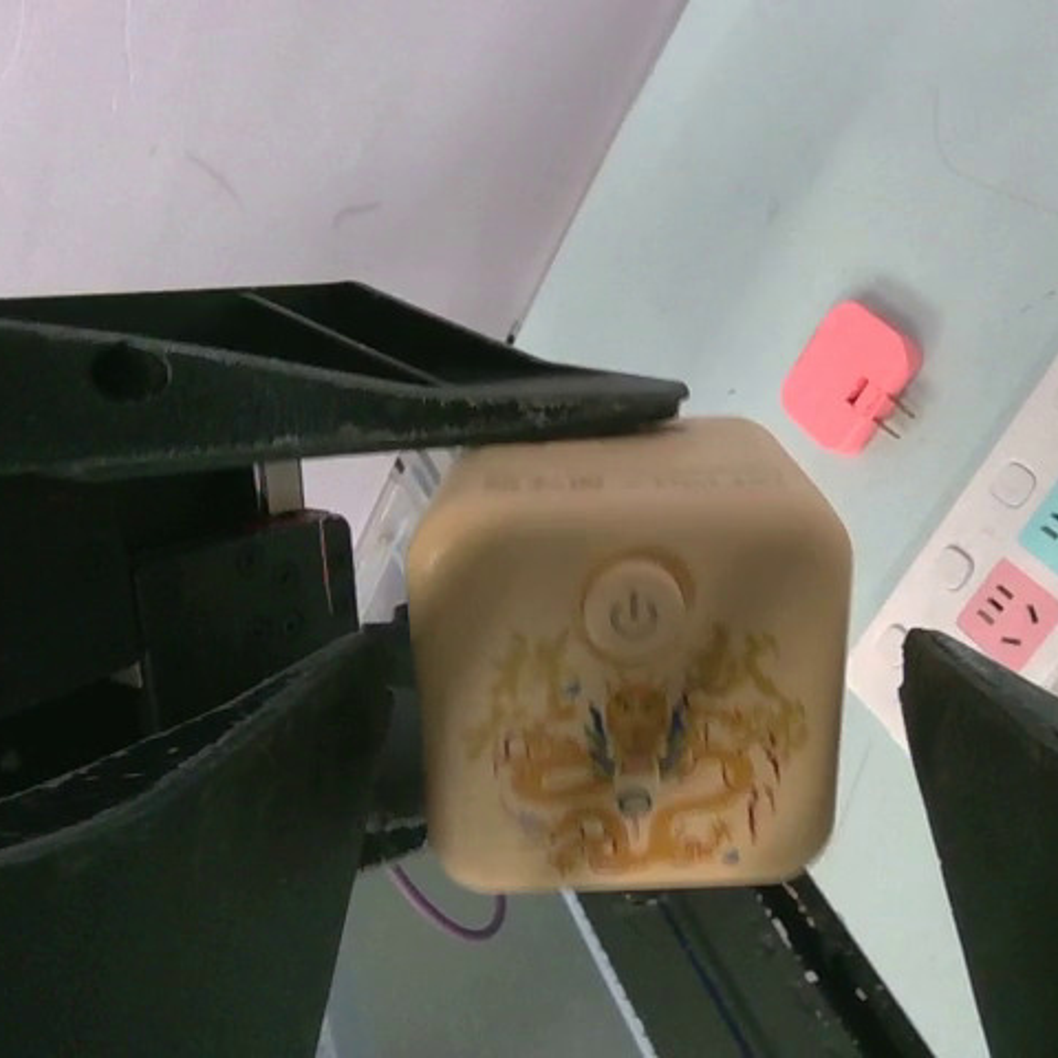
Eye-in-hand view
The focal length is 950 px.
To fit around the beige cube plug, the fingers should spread 5 cm.
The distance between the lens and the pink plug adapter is 46 cm.
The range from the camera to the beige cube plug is 11 cm.
